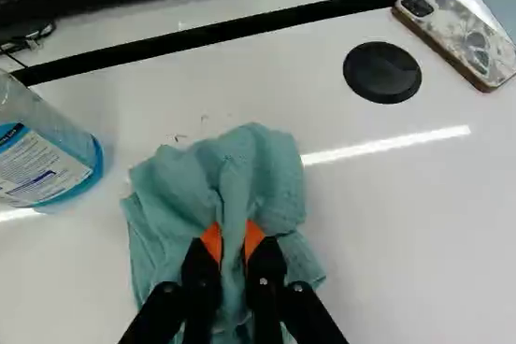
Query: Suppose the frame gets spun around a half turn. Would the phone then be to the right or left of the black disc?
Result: Left.
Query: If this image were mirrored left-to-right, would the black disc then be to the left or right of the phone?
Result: Right.
